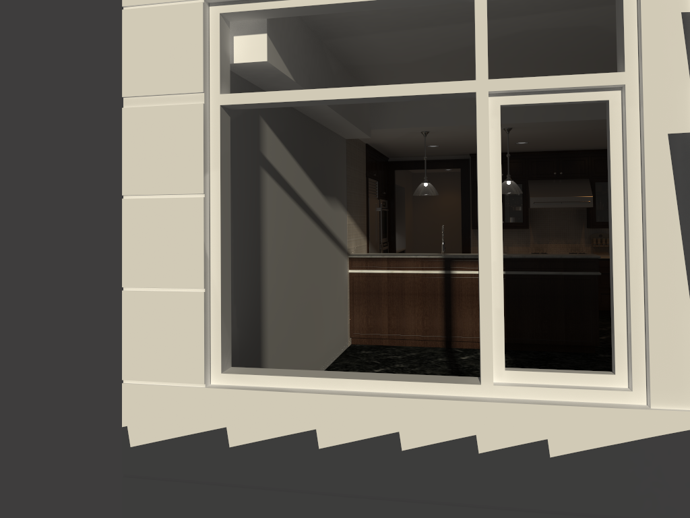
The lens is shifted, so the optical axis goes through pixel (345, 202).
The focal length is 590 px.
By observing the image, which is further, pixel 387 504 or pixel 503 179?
pixel 503 179

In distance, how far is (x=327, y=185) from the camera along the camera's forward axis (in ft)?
20.6

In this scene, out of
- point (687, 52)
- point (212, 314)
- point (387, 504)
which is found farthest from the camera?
point (212, 314)

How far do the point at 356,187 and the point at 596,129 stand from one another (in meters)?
3.04

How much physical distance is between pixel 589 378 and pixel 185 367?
7.15 ft

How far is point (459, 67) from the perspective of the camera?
5.82 m

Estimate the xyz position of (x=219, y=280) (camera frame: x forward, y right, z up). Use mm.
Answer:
(3412, -721, -448)

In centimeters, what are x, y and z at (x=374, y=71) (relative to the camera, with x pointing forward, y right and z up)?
(597, 30, 131)

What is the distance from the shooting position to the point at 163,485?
337cm

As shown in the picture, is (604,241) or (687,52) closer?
(687,52)

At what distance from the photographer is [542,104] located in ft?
10.4

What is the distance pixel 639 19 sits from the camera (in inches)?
117

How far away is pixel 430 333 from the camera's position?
698cm

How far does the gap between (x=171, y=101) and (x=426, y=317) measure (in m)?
4.50

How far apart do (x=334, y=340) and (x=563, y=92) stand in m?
4.11

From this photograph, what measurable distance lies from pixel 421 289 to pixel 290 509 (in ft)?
13.3

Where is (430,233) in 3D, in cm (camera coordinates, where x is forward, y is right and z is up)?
(1379, 199, -70)

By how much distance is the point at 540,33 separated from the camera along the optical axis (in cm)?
478

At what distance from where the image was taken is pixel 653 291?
9.55 ft

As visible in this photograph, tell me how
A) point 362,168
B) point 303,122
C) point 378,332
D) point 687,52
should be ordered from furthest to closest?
point 362,168, point 378,332, point 303,122, point 687,52

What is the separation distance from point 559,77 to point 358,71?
10.3 feet

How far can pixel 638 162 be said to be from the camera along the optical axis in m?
2.99

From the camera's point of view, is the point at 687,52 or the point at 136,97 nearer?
the point at 687,52
